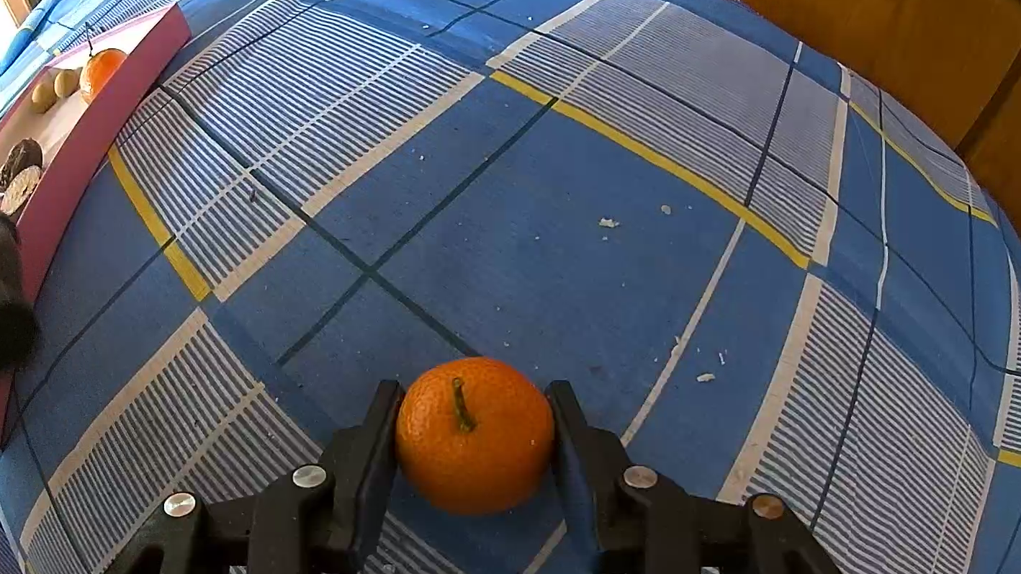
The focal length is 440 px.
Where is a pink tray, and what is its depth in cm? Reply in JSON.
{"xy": [122, 70], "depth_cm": 17.7}
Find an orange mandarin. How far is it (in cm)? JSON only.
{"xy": [474, 445], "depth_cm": 8.9}
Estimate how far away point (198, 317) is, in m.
0.134
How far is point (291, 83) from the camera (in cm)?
19.5
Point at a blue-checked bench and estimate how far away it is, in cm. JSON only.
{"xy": [554, 174], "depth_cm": 16.4}
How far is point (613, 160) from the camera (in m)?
0.167
